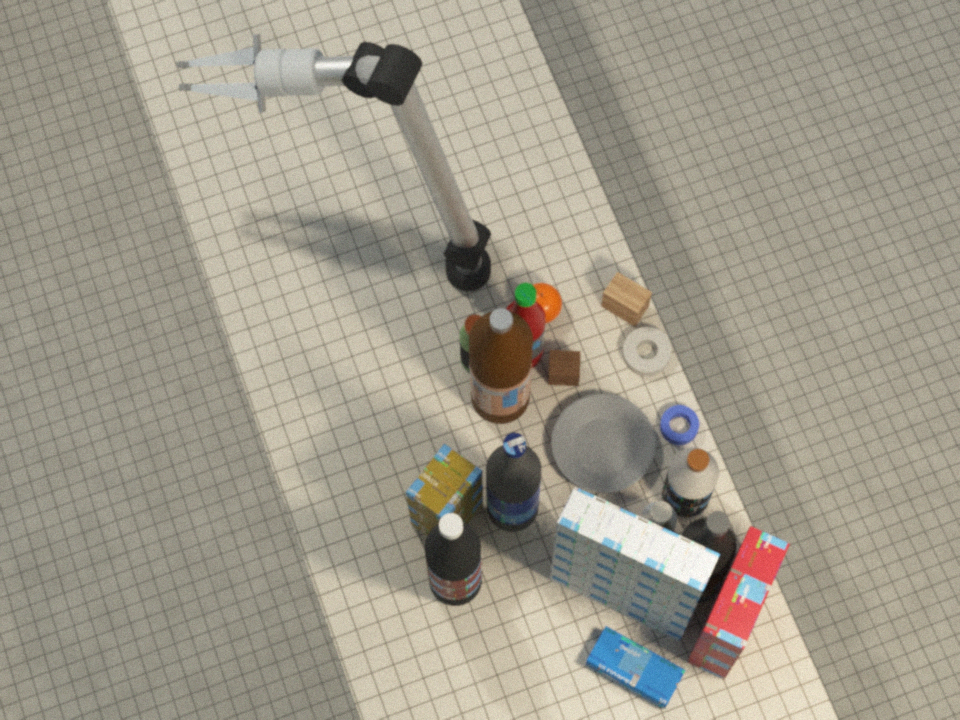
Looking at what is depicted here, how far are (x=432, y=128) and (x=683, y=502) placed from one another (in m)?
0.635

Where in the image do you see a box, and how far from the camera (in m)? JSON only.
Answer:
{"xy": [629, 563], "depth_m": 2.352}

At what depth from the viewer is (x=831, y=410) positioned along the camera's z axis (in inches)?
133.35

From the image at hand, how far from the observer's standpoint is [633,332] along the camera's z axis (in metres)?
2.742

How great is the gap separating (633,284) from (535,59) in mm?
439

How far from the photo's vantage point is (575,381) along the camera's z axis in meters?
2.715

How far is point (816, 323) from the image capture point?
344.7 centimetres

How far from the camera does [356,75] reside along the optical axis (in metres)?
2.478

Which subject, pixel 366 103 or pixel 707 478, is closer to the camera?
pixel 707 478

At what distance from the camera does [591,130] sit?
11.783 feet

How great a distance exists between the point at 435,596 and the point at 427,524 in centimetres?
11.1

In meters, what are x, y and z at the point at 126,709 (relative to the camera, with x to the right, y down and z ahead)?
(-0.617, 0.610, 3.205)

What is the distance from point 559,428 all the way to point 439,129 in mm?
533

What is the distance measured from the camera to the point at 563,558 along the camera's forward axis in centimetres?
248.6

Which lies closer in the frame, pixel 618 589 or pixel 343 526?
pixel 618 589

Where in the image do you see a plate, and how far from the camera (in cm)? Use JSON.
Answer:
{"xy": [603, 443], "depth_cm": 269.8}

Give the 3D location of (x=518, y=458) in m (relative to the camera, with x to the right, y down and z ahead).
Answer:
(0.050, 0.129, 2.404)

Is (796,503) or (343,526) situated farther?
(796,503)

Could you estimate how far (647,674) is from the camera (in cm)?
254.9
